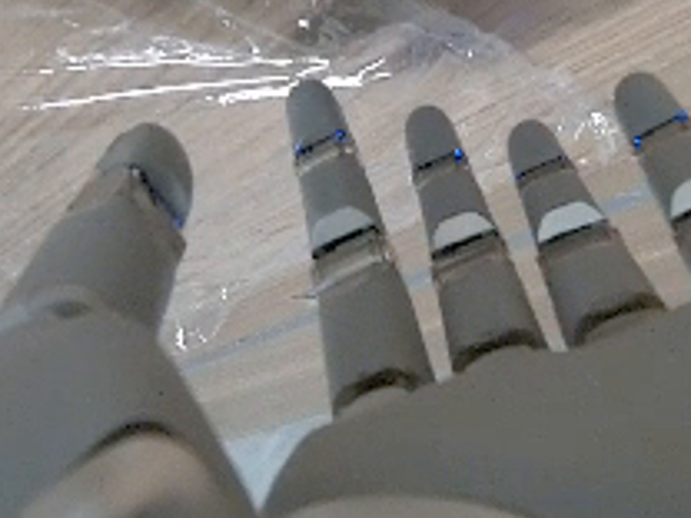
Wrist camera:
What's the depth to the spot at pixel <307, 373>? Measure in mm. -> 592
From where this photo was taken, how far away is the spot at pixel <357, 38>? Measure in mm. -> 195
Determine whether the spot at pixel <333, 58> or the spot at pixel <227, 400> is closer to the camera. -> spot at pixel <333, 58>
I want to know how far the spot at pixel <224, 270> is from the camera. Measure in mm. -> 358
